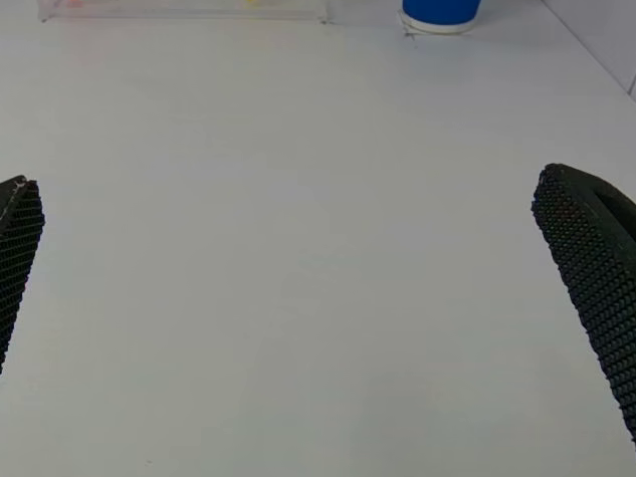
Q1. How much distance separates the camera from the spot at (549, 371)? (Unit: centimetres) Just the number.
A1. 27.8

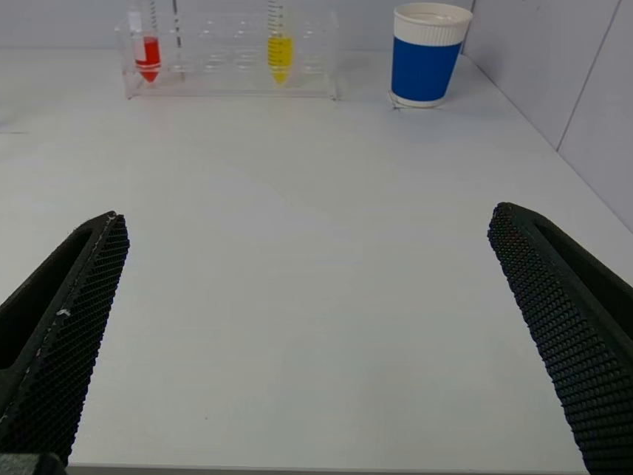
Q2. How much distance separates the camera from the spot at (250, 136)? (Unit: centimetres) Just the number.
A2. 46.5

